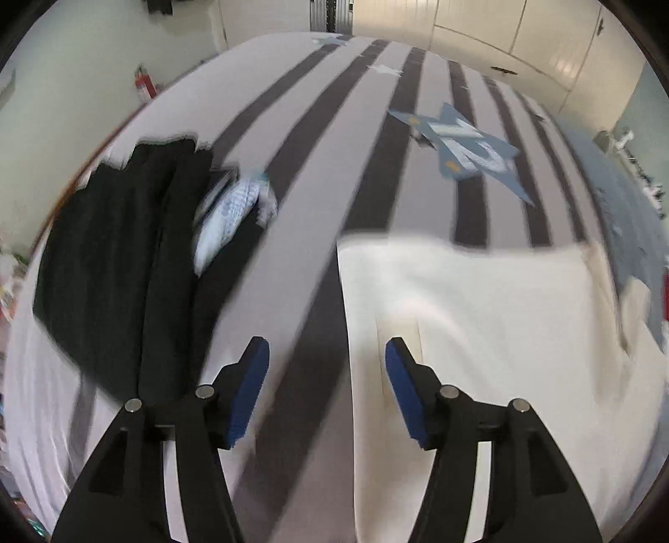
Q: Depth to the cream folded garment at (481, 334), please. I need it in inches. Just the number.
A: 6.7
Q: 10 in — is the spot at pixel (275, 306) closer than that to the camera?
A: Yes.
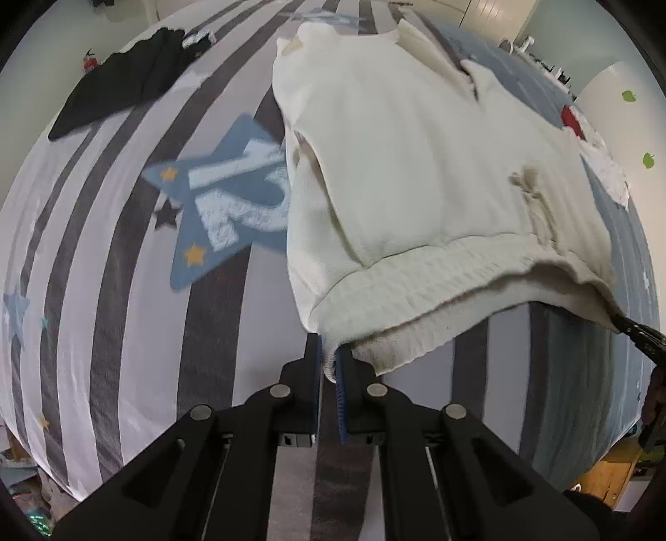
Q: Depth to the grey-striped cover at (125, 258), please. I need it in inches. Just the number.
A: 5.4
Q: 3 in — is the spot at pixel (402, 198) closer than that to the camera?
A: No.
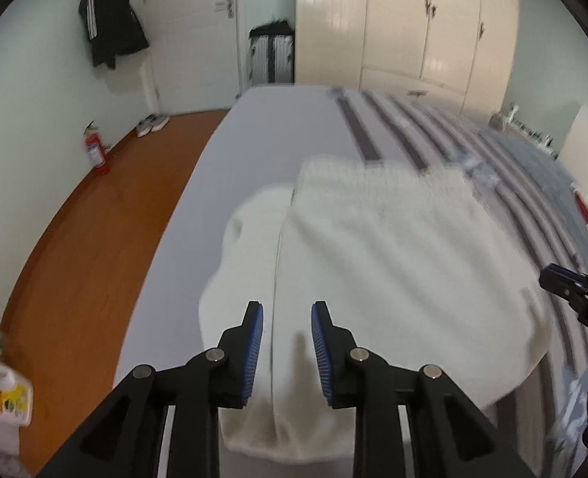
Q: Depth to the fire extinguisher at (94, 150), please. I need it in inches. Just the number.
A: 41.0
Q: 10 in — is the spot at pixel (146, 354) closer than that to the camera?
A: Yes.
